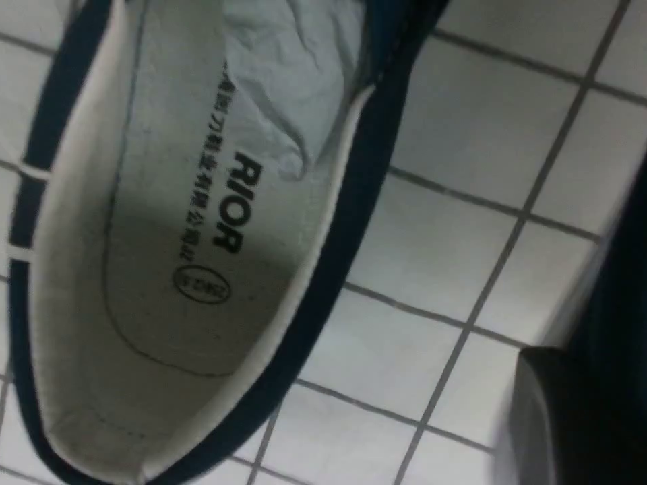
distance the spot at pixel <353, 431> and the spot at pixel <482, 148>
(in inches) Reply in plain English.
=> The distance from the spot at pixel <353, 431> to the spot at pixel <482, 148> is 4.1 inches.
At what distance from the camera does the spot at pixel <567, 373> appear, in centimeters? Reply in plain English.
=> The spot at pixel <567, 373> lies at roughly 9.8 centimeters from the camera.
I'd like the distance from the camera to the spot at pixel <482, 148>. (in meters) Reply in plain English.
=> The z-distance from the camera to the spot at pixel <482, 148> is 0.172 meters.
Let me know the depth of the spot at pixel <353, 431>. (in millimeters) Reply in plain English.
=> The camera is separated from the spot at pixel <353, 431> by 208 millimeters.
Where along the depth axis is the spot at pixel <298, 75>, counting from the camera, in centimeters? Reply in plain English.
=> The distance from the camera to the spot at pixel <298, 75> is 14.3 centimeters.
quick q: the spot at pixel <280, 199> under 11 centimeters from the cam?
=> no
